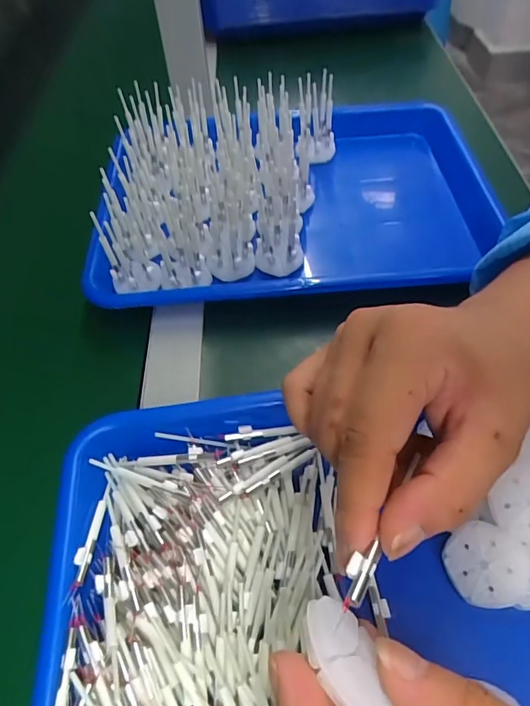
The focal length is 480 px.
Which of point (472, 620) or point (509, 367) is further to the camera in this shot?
point (472, 620)

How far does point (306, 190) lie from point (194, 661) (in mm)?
351

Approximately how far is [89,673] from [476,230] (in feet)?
1.709

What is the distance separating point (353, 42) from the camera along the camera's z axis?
722 mm

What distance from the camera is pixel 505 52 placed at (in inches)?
82.71

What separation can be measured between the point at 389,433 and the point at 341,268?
0.245m

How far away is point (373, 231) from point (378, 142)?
5.26 inches

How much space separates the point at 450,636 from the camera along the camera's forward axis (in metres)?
0.244

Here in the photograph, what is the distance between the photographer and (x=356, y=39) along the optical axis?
0.722m

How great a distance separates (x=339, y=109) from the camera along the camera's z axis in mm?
480

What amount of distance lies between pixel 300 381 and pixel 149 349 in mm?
156

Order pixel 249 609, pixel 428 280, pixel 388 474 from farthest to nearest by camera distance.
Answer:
pixel 428 280 → pixel 249 609 → pixel 388 474

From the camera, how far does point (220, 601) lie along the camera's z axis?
0.235m

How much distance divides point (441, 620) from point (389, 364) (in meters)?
0.160

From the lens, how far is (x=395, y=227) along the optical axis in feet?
1.389

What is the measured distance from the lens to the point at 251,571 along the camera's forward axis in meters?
0.242

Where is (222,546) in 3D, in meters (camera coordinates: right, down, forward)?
(-0.022, 0.101, 0.250)

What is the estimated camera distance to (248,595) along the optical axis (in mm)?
235

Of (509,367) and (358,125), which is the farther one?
(358,125)

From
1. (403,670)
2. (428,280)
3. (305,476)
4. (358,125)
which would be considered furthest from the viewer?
(358,125)

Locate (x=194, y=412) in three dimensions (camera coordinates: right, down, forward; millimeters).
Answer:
(-42, 36, 289)

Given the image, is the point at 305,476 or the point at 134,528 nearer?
the point at 134,528

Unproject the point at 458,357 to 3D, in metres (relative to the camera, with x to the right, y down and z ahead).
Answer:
(0.072, 0.002, 0.179)
